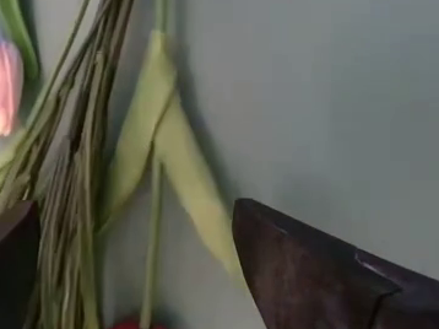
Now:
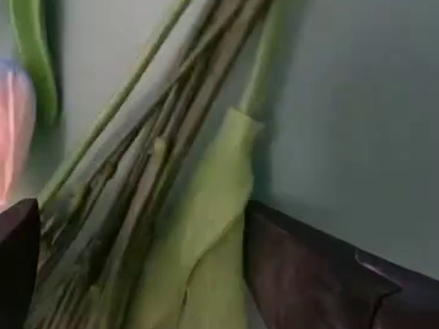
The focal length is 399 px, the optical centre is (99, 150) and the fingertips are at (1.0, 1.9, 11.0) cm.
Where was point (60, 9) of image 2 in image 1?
[31, 3]
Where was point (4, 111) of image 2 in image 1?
[3, 65]
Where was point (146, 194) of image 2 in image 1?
[97, 90]
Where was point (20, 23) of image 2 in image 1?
[5, 12]
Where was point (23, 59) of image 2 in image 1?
[11, 35]
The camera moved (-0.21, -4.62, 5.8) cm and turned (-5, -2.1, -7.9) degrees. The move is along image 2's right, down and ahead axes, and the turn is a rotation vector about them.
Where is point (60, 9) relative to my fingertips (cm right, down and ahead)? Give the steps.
In image 1: (31, 3)
Lens distortion: small
With the camera's turn undone = (31, 3) rotated by (5, 2.1, 7.9) degrees = (68, -44)
Disparity in y = -44 - 9 = -53 px
Pixels from centre = -44 - 150 = -194 px
Depth = (focal length * move down - pixels from centre * move ahead) / disparity = (399 * (-4.62) - (-194) * 5.8) / (-53) = (-1843.38 - (-1125.2)) / (-53) = -718.18 / (-53) = 13.6 cm
Right of the camera = (x - centre x) * depth / focal length = (60 - 99) * 13.6 / 399 = -1.3 cm
Down from the camera = (y - centre y) * depth / focal length = (9 - 150) * 13.6 / 399 = -4.8 cm
From the fingertips = (right, down, depth) - fingertips = (-1.3, -4.8, 13.6) - (1.0, 1.9, 11.0) = (-2.3, -6.7, 2.6) cm
Between the fingers? no
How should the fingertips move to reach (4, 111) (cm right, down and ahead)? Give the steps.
In image 1: (3, 65)
Lens distortion: small
With the camera's turn undone = (3, 65) rotated by (5, 2.1, 7.9) degrees = (31, 17)
Disparity in y = 17 - 111 = -94 px
Pixels from centre = 17 - 150 = -133 px
Depth = (focal length * move down - pixels from centre * move ahead) / disparity = (399 * (-4.62) - (-133) * 5.8) / (-94) = (-1843.38 - (-771.4)) / (-94) = -1071.98 / (-94) = 11.4 cm
Right of the camera = (x - centre x) * depth / focal length = (4 - 99) * 11.4 / 399 = -2.7 cm
Down from the camera = (y - centre y) * depth / focal length = (111 - 150) * 11.4 / 399 = -1.1 cm
From the fingertips = (right, down, depth) - fingertips = (-2.7, -1.1, 11.4) - (1.0, 1.9, 11.0) = (-3.7, -3.0, 0.4) cm
Between the fingers? no
